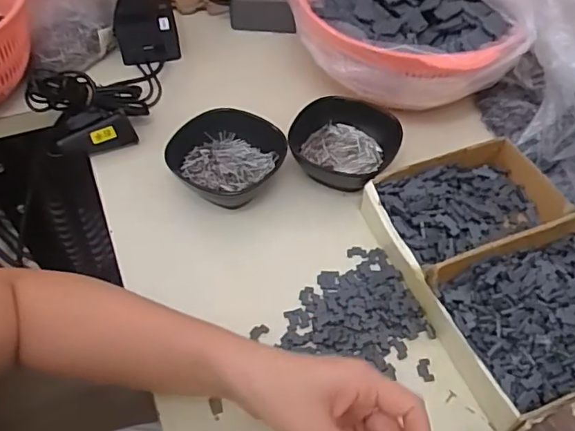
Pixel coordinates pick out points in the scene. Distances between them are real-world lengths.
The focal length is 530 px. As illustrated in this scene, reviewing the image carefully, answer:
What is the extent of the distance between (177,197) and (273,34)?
29.6 cm

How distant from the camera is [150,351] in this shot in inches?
13.77

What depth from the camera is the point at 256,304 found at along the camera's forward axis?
0.463 metres

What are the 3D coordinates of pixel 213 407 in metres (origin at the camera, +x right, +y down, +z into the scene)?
(-0.056, 0.146, 0.404)

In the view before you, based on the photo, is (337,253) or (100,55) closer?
(337,253)

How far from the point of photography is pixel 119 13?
639mm

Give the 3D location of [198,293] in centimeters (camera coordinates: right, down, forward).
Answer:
(-8.0, 6.9, 47.6)

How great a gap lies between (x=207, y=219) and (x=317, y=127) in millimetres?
155

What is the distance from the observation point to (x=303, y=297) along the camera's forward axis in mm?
464

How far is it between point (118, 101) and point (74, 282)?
241mm

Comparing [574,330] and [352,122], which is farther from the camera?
[352,122]

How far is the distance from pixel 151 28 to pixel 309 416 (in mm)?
513

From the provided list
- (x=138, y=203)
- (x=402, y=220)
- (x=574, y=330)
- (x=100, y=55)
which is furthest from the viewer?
(x=100, y=55)

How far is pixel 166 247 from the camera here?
506mm

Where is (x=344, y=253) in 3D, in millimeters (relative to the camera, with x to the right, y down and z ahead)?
(53, 35, 492)

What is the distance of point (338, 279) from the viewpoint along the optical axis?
0.476m

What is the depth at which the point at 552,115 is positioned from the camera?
54.8 centimetres

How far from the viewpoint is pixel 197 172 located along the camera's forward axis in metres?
0.520

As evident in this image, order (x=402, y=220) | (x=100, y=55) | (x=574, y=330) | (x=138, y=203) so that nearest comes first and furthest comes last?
1. (x=574, y=330)
2. (x=402, y=220)
3. (x=138, y=203)
4. (x=100, y=55)

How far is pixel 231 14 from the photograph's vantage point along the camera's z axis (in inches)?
27.53

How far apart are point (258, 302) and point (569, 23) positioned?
377 mm

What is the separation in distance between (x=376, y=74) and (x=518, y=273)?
0.243m

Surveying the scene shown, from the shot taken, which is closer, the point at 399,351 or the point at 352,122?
the point at 399,351
